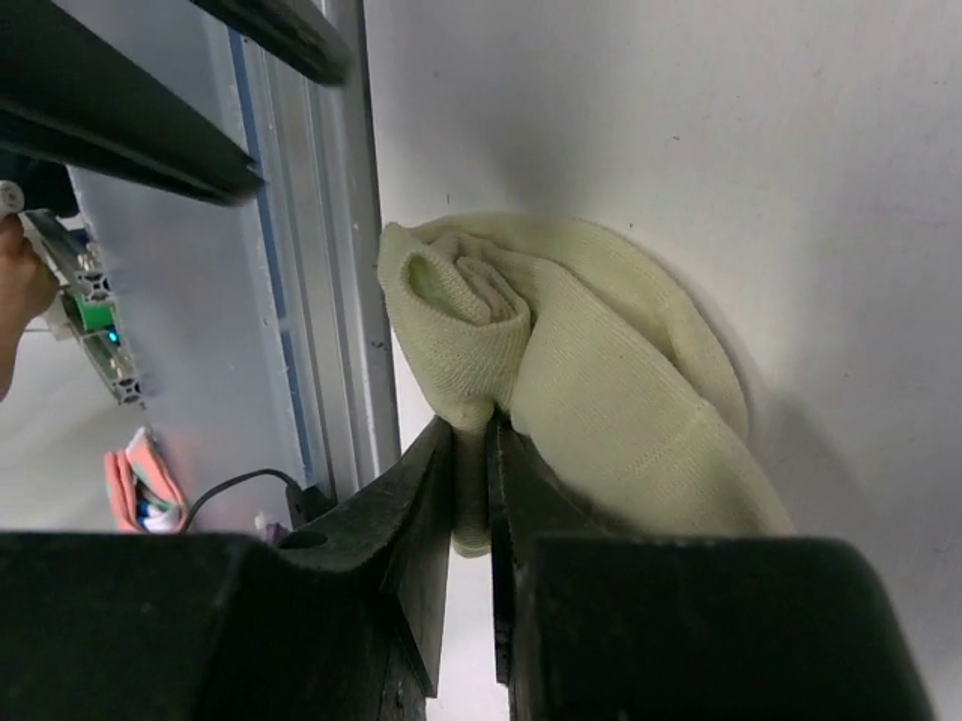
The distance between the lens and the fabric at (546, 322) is 0.118m.
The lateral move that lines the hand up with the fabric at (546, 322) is 0.016m to the right.
